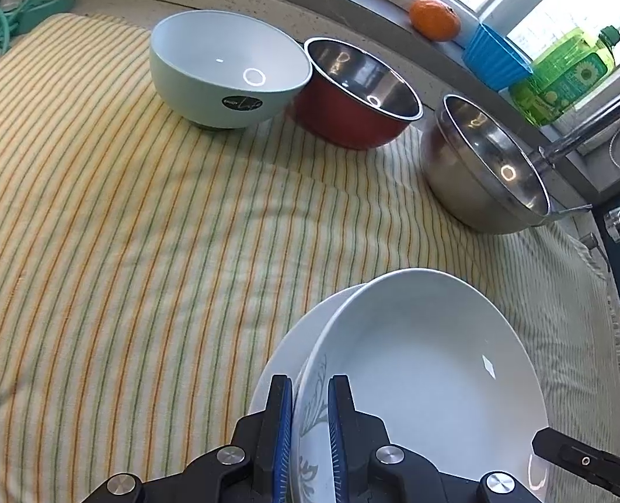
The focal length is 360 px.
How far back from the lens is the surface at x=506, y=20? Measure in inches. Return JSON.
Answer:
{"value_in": 17.9}
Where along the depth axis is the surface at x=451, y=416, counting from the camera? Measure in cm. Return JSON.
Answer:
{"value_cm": 18.3}
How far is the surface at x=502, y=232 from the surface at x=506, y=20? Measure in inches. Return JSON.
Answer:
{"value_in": 17.6}
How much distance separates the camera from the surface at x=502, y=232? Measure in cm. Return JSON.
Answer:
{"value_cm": 29.5}
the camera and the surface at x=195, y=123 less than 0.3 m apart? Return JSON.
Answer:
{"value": true}
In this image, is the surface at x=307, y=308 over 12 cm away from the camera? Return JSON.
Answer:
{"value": true}
